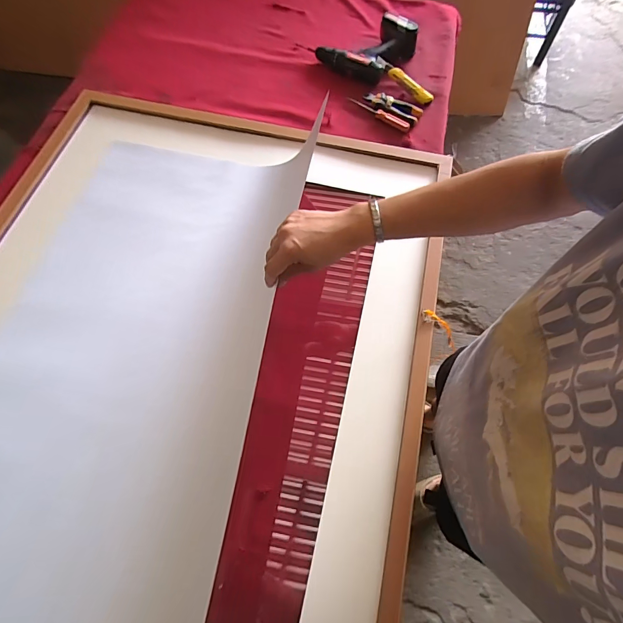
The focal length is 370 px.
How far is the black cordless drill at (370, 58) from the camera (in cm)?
94.5
